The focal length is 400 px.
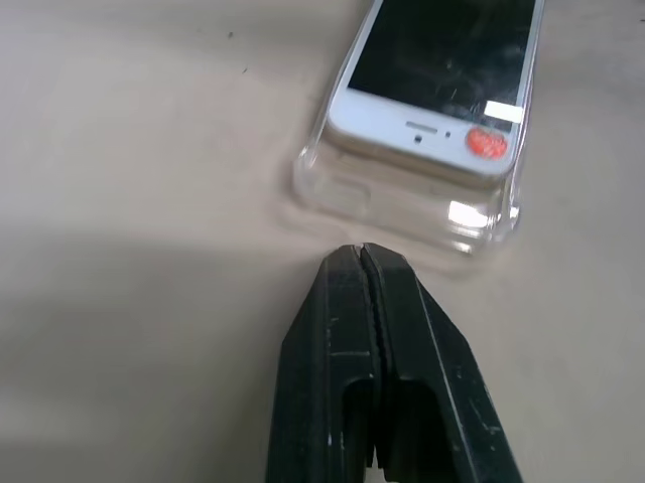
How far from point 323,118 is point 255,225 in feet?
0.127

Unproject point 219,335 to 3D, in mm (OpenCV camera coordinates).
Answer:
(-22, 20, 86)

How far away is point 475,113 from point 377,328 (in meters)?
0.076

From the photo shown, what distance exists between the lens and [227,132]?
4.61 inches

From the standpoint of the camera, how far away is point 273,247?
101 mm

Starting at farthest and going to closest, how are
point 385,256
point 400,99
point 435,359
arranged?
point 400,99, point 385,256, point 435,359

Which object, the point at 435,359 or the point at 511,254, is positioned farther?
the point at 511,254

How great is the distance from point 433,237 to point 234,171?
2.27 inches

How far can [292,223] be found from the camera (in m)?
0.104

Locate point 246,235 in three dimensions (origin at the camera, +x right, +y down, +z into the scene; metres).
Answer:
(-0.019, -0.002, 0.102)

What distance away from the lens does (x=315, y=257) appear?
0.101 metres

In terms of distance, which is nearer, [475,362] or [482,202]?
[475,362]

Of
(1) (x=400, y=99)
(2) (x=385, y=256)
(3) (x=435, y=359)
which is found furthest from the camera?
(1) (x=400, y=99)

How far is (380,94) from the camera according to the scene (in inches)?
4.48

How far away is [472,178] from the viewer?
10.5cm

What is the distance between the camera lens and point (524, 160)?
11.2cm

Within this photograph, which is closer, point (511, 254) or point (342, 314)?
point (342, 314)

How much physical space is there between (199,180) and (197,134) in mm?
17

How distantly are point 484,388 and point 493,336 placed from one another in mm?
38

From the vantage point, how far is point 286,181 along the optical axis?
4.32 inches

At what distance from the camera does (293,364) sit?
0.061 m

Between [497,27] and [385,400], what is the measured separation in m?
0.124

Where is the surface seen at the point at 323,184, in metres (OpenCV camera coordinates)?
(0.000, -0.016, 0.109)
